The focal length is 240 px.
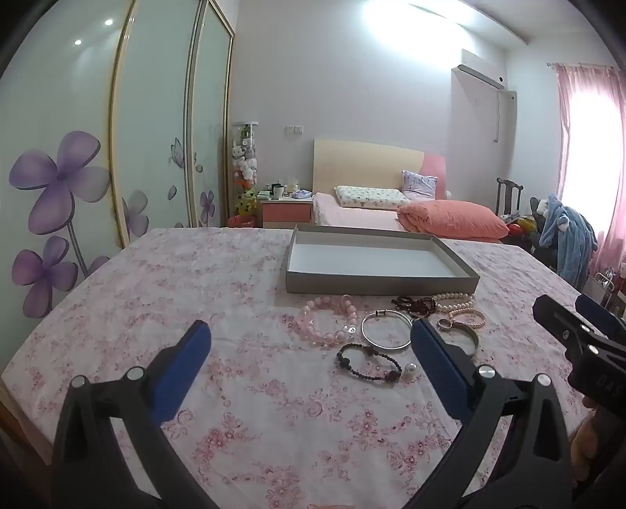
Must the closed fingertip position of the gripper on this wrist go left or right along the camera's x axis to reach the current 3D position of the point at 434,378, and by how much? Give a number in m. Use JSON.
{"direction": "right", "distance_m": 0.049}

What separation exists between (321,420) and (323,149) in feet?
7.688

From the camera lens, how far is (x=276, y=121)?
2.098 meters

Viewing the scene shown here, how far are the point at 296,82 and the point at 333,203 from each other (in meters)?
1.314

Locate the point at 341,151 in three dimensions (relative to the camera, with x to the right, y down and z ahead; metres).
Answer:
(0.288, -1.024, 2.211)

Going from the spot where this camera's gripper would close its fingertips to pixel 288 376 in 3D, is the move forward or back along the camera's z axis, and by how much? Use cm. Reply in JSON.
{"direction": "forward", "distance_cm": 8.4}

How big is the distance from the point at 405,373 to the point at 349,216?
1.606 m

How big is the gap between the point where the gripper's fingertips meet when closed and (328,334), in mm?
141

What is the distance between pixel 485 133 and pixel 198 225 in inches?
132.25

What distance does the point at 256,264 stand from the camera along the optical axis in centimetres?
42.0

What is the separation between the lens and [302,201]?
2.100m

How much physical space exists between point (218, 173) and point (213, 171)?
152mm

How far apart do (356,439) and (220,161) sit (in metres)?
2.358

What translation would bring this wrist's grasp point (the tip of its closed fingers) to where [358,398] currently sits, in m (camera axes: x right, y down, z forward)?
(0.043, 0.098, 0.062)

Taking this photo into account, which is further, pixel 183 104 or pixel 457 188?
pixel 457 188

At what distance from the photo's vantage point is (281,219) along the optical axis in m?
2.162

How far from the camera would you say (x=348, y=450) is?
0.469ft

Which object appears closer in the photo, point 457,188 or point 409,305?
point 409,305

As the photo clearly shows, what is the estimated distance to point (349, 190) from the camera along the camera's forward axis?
2.136m

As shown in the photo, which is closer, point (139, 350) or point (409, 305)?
point (139, 350)

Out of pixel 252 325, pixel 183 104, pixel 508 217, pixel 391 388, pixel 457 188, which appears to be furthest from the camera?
pixel 457 188

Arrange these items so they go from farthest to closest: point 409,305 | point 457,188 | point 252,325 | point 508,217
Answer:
point 457,188
point 508,217
point 409,305
point 252,325

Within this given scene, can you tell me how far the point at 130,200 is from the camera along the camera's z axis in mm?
849

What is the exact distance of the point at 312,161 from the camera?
229.1 centimetres

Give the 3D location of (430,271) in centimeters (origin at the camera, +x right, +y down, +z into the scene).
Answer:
(22.8, 3.1, 42.2)

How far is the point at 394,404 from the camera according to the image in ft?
0.601

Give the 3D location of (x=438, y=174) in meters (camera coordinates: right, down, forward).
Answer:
(1.393, -0.897, 2.297)
